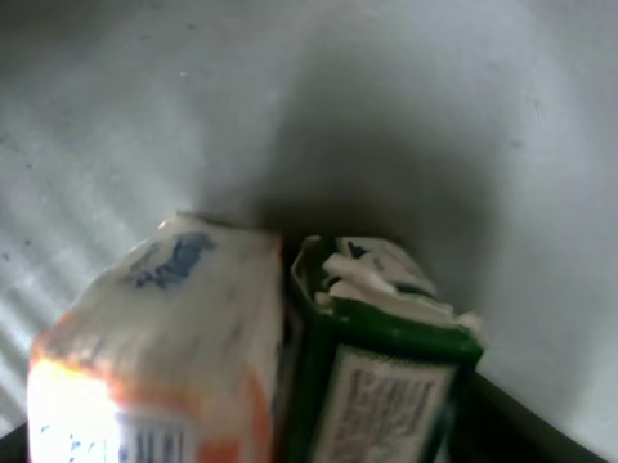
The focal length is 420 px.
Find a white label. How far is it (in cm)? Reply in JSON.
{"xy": [386, 390], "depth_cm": 6.1}
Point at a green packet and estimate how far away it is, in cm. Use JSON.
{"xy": [389, 347], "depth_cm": 5.9}
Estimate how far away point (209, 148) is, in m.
0.088
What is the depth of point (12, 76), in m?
0.082
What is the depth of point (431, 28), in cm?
8.0
